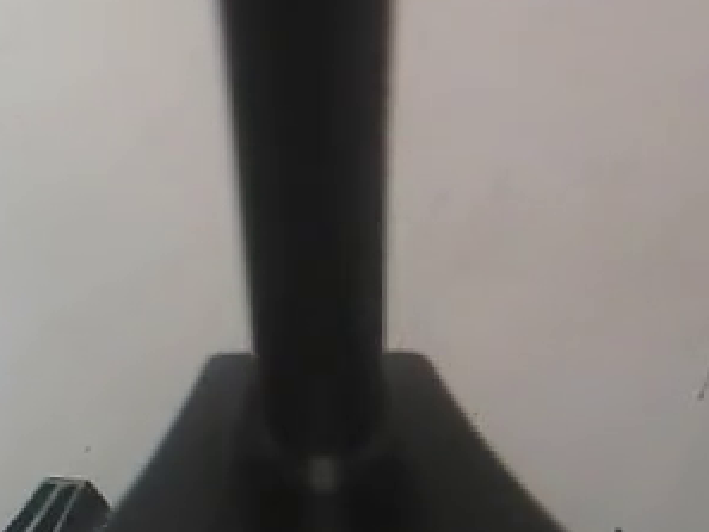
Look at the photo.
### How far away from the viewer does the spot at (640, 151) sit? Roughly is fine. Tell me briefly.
About 506 millimetres.

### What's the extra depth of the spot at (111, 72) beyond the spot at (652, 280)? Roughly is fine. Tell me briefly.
192 millimetres farther.

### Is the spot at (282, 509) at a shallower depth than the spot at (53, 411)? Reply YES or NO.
YES.

